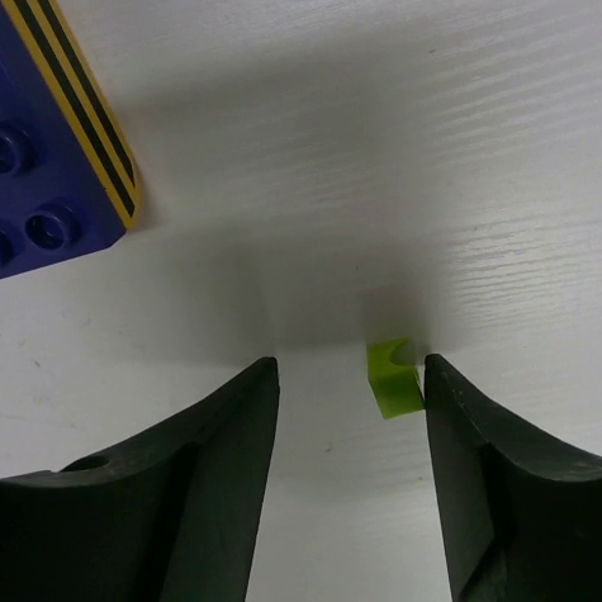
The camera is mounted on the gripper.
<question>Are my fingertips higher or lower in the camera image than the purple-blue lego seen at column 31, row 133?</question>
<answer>lower</answer>
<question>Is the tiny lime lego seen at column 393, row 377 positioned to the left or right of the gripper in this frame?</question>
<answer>right</answer>
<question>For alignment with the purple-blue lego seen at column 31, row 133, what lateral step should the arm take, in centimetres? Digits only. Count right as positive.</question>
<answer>-5.7</answer>
